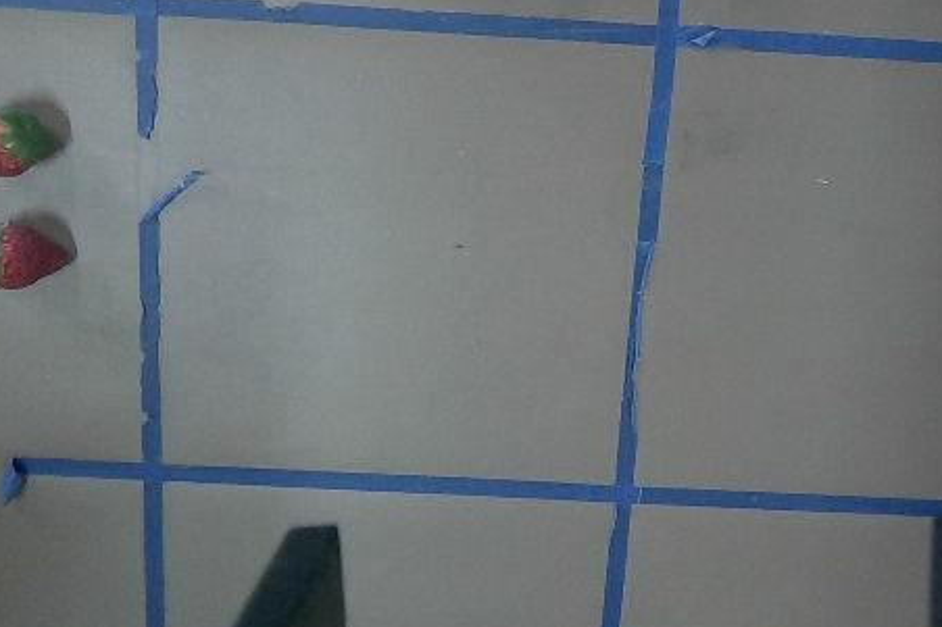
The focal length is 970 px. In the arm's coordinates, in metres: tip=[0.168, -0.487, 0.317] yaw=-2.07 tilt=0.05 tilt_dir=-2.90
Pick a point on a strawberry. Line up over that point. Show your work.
Strawberry: at (19, 255)
Going straight down, the gripper lands at: (568, 224)
Gap right in the image ≈ -0.253 m
Gap up in the image ≈ -0.004 m
Image right, in the arm's axes = (cos(yaw), sin(yaw)) = (cos(-2.07), sin(-2.07)) = (-0.479, -0.878)
Image up, in the arm's axes = (-sin(yaw), cos(yaw)) = (0.878, -0.479)
Move = gap right × image right + gap up × image up = -0.253 × (-0.479, -0.878) + (-0.004) × (0.878, -0.479) = (0.118, 0.224) m
Target = tip + move = (0.168, -0.487) + (0.118, 0.224) = (0.286, -0.263) m
Distance to move = √(0.118² + 0.224²) = 0.253 m
Lined up to begin with (within 0.02 m)? 0.253 ≥ 0.02, so no
